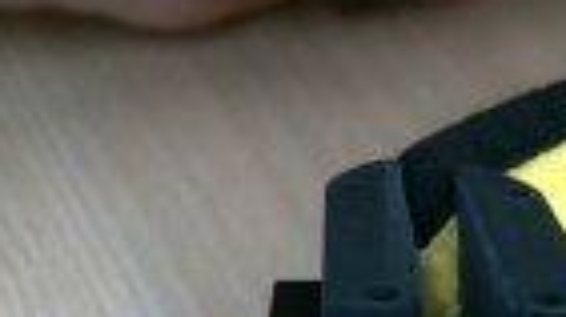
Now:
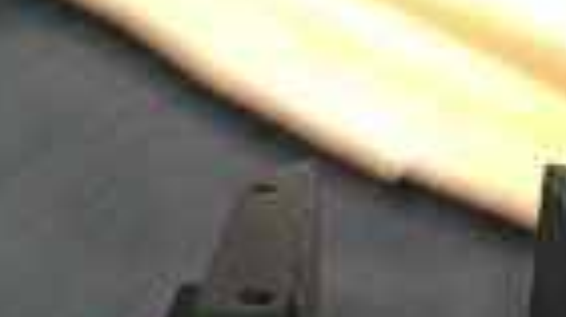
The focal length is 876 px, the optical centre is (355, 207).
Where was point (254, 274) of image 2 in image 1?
on the gripper
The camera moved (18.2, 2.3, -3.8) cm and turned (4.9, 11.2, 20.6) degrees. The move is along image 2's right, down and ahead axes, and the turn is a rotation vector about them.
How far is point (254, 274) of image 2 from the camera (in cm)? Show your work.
In image 1: it moves with the camera, so can't triangulate
Depth by eye ≈ 7.9 cm
